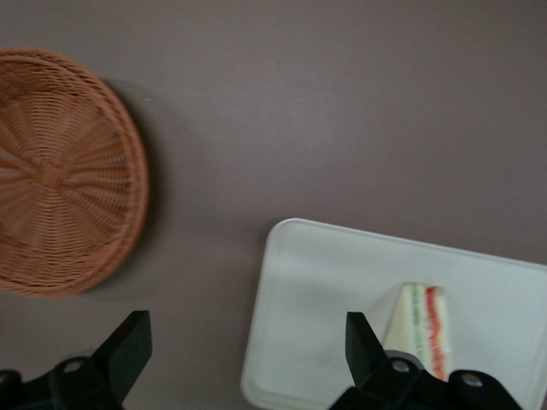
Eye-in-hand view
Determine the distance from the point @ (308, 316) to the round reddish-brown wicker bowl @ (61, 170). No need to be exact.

Around 373 mm.

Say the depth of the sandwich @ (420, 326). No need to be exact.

Around 405 mm.

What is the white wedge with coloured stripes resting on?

It is resting on the pale rectangular tray.

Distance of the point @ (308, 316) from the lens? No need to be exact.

Around 435 mm.

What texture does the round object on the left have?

Woven, like wicker

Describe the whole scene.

A round reddish-brown wicker basket sits at the left on a plain grey-brown surface. At the lower right is a pale tray holding a white wedge with red and green stripes, which looks like a sandwich. The black fingers of a gripper show along the bottom edge.

